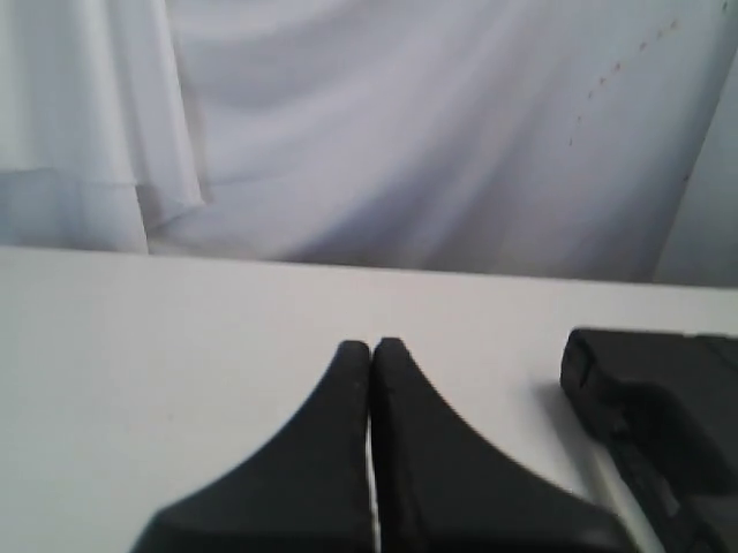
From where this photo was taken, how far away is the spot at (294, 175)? That's 877 mm.
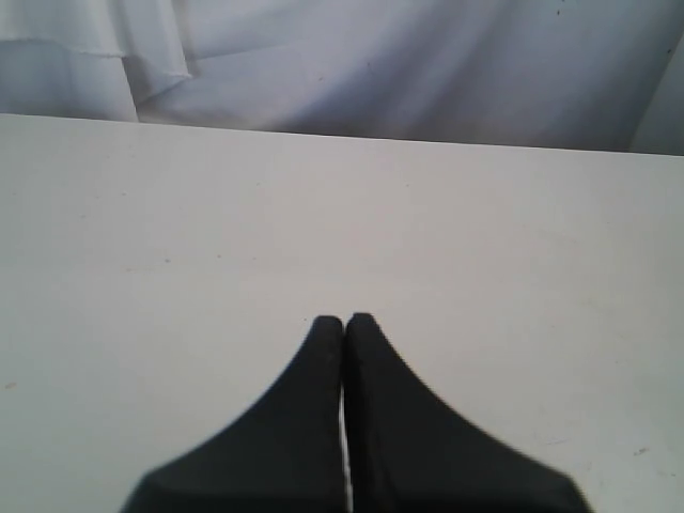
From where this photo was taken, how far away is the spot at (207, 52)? That's 828 mm.
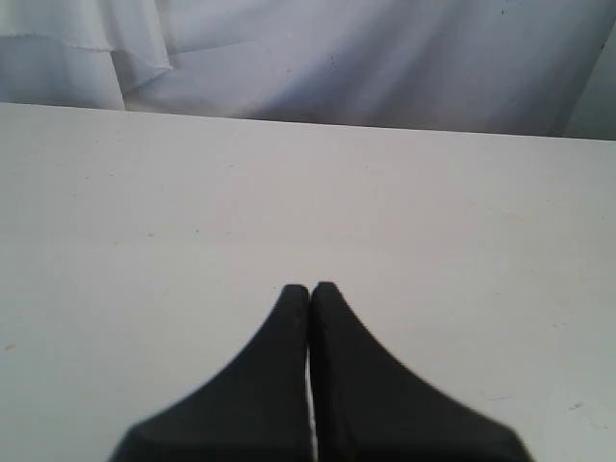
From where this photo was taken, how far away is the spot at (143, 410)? That's 298 mm.
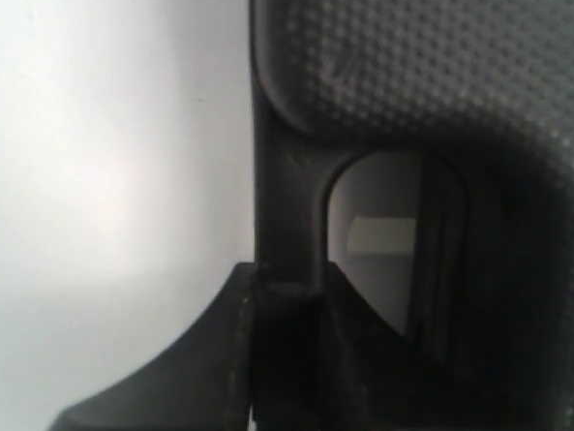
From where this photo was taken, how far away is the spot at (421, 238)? That's 133 mm.
